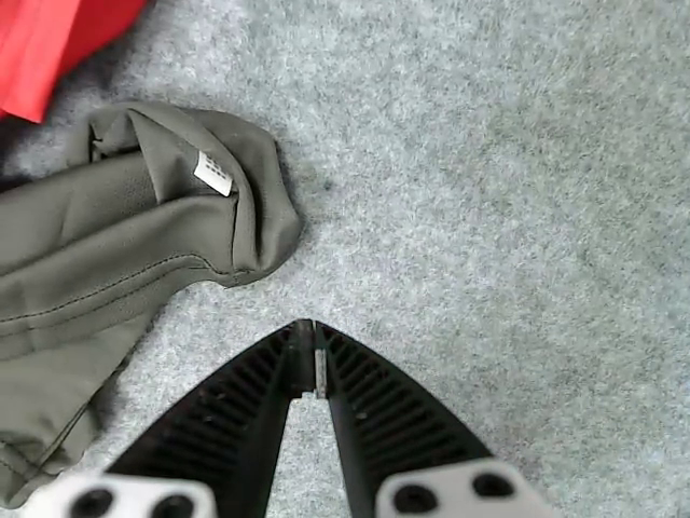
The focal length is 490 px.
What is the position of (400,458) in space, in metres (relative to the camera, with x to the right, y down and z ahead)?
(0.012, 0.035, 0.083)

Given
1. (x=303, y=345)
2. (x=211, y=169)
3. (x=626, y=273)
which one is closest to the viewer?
(x=303, y=345)

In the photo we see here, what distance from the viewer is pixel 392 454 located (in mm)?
83

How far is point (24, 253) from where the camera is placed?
17.4cm

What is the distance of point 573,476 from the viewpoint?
0.833 feet

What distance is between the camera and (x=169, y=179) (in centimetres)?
17.7

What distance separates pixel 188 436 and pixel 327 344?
4.2 centimetres

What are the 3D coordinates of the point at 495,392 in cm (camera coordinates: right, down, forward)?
(7.9, 6.7, 23.8)

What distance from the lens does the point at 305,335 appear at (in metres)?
0.125

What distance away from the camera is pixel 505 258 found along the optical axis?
21.6cm

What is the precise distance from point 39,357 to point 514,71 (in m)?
0.221

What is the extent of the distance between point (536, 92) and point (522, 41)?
0.020 m

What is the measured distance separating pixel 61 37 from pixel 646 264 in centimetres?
24.3

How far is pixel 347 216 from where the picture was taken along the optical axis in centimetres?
20.9

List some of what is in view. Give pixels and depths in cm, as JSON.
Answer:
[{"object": "olive shirt", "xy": [129, 248], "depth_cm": 18.3}]

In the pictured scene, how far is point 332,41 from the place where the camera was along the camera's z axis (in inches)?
7.43

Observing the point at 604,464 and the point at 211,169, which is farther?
the point at 604,464

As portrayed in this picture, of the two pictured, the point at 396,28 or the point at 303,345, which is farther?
the point at 396,28
